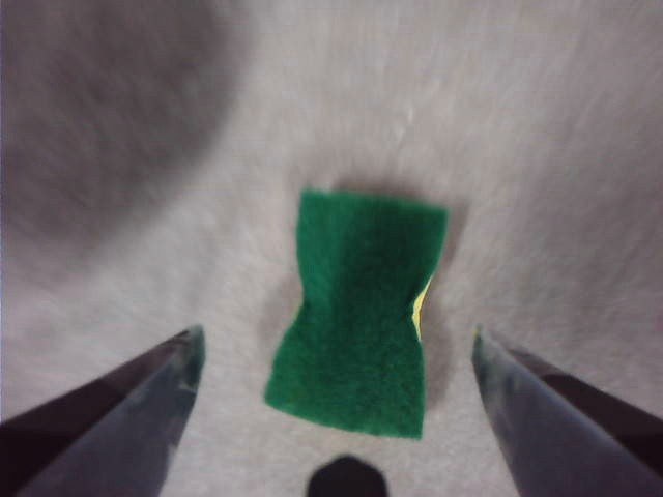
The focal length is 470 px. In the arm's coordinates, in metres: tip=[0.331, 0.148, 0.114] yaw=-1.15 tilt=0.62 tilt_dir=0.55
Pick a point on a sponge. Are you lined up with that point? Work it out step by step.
Sponge: at (358, 312)
Where the gripper would land if lowered vertically: (352, 346)
Offset right in the image: about 0.003 m
Offset up in the image: about 0.014 m
Image right, in the arm's axes = (cos(yaw), sin(yaw)) = (cos(-1.15), sin(-1.15)) = (0.408, -0.913)
Image up, in the arm's axes = (-sin(yaw), cos(yaw)) = (0.913, 0.408)
Move = offset right * image right + offset up * image up = 0.003 * (0.408, -0.913) + 0.014 * (0.913, 0.408) = (0.014, 0.003) m
Target = tip + move = (0.331, 0.148) + (0.014, 0.003) = (0.345, 0.151) m
Length of the move = sqrt(0.014^2 + 0.003^2) = 0.014 m
Lined up (within 0.02 m)? 0.014 < 0.02, so yes
